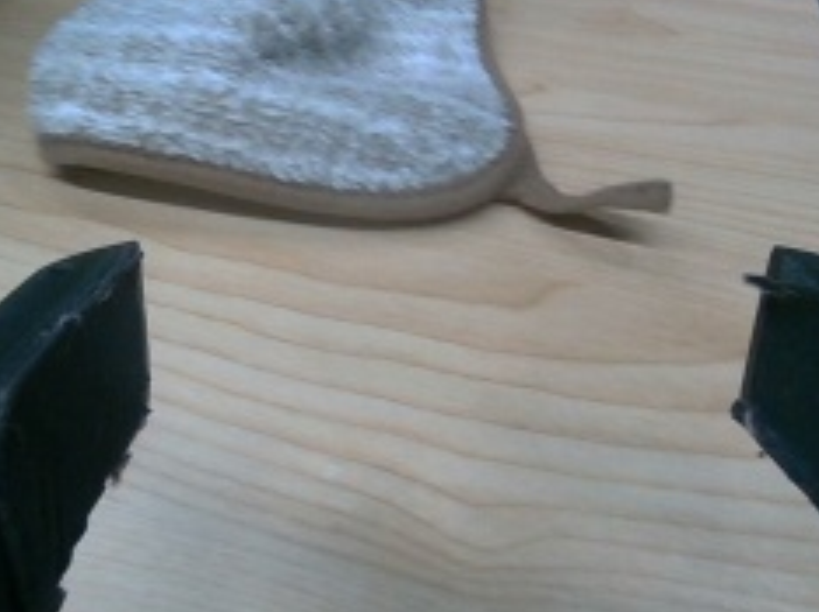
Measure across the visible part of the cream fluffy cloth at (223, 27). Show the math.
Actual span ≈ 13.3 cm
Endpoints: (57, 27), (477, 27)
Apparent span = 477 - 57 = 420 px
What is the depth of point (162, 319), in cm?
17.5
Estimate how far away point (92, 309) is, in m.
0.081
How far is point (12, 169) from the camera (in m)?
0.215
